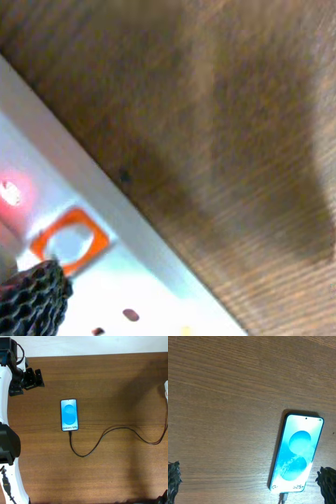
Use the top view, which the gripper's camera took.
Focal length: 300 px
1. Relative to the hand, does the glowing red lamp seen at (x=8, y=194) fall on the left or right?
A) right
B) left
B
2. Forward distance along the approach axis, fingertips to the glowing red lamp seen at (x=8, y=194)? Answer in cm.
0.6 cm.
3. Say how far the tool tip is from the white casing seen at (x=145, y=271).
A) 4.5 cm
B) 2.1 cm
B
